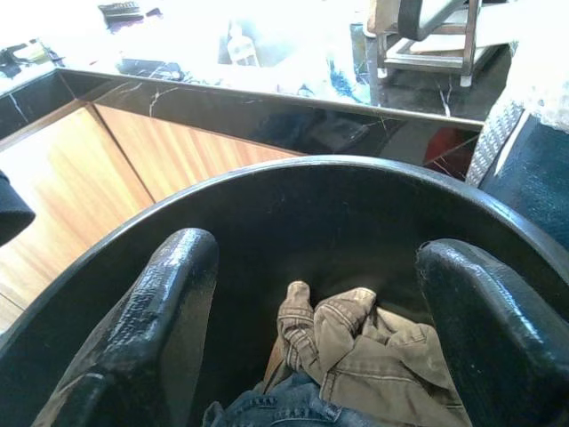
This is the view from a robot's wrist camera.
Is the tan garment at pixel (373, 351) more remote from the camera than the surface at (543, 69)?
Answer:
Yes.
closer one? the surface at (324, 185) / the surface at (415, 158)
Answer:
The surface at (324, 185).
checking depth order, the surface at (56, 256) or the surface at (343, 319) nearer the camera?
Answer:
The surface at (343, 319).
Estimate the true distance between the surface at (73, 121) and the tan garment at pixel (373, 351). Measure in millimetres.
Answer:
1038 mm.
How far into the scene is the surface at (92, 232), counting from the camera, in millimetres?
Answer:
1127 mm.
